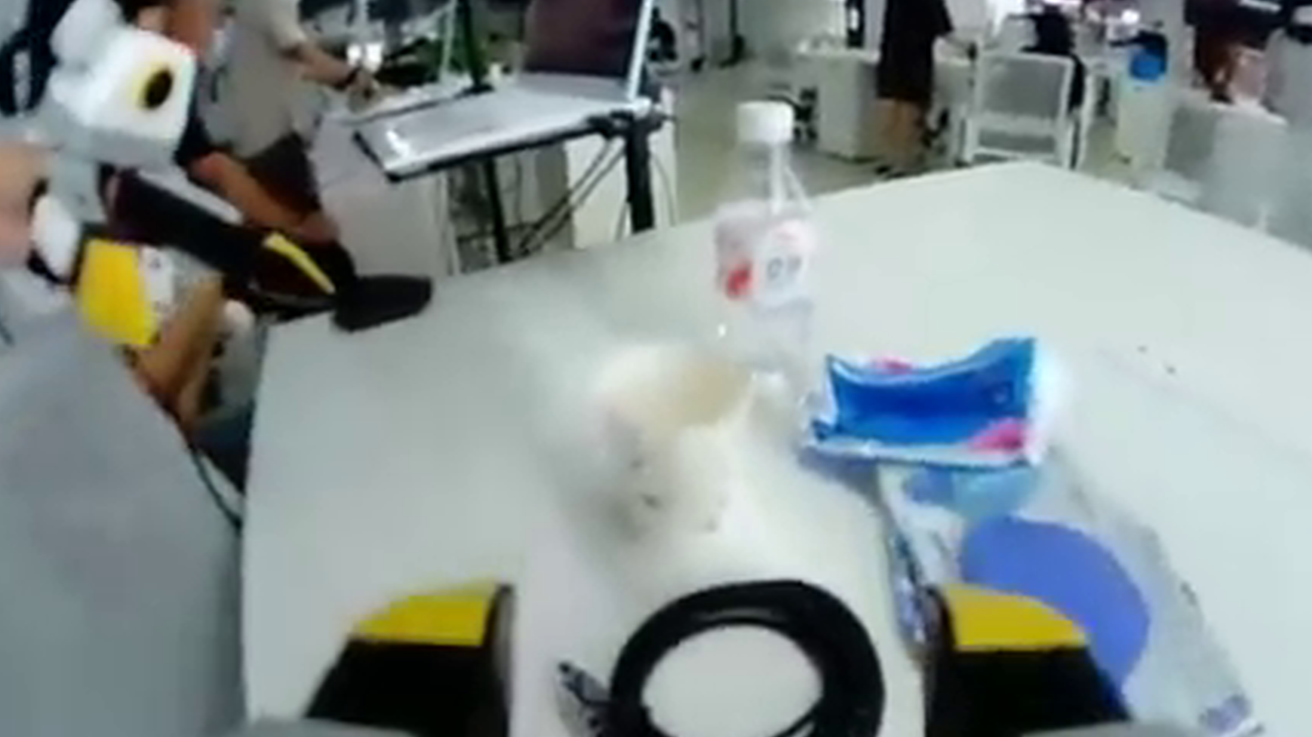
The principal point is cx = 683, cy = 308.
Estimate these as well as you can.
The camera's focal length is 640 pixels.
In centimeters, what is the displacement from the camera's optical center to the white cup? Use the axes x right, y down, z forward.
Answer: -1.8, 4.0, 28.4
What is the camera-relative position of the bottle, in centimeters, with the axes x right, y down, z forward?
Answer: 3.1, -4.8, 36.3
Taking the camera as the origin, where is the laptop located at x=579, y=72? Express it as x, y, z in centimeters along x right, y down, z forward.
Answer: -14.5, -26.7, 67.6
